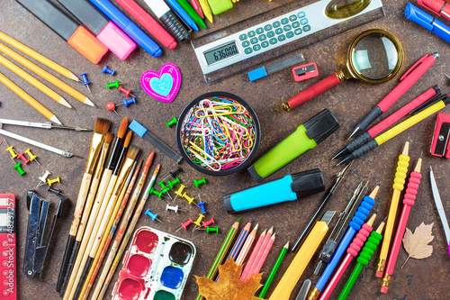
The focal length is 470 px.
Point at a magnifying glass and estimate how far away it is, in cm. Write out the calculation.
Pixel: (360, 65)
Edges: (283, 108), (399, 42)
Size in pixels = sqrt((399 - 283)^2 + (108 - 42)^2) = 133 px
Real size ≈ 15.2 cm
Distance from the camera = focal length * real size / size in pixels = 470 * 15.2 / 133 = 53.7 cm
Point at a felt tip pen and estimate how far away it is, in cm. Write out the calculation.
Pixel: (275, 191)
Edges: (225, 205), (323, 179)
Size in pixels = sqrt((323 - 225)^2 + (205 - 179)^2) = 101 px
Real size ≈ 11.5 cm
Distance from the camera = focal length * real size / size in pixels = 470 * 11.5 / 101 = 53.5 cm
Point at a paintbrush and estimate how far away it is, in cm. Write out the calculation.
Pixel: (84, 188)
Edges: (57, 289), (103, 120)
Size in pixels = sqrt((103 - 57)^2 + (289 - 120)^2) = 175 px
Real size ≈ 20.5 cm
Distance from the camera = focal length * real size / size in pixels = 470 * 20.5 / 175 = 55.1 cm
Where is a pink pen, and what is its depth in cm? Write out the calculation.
Pixel: (398, 91)
Edges: (349, 138), (436, 52)
Size in pixels = sqrt((436 - 349)^2 + (138 - 52)^2) = 122 px
Real size ≈ 14.0 cm
Distance from the camera = focal length * real size / size in pixels = 470 * 14.0 / 122 = 53.9 cm
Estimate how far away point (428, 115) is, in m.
0.548
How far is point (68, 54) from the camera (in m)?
0.561
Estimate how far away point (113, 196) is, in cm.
54.7
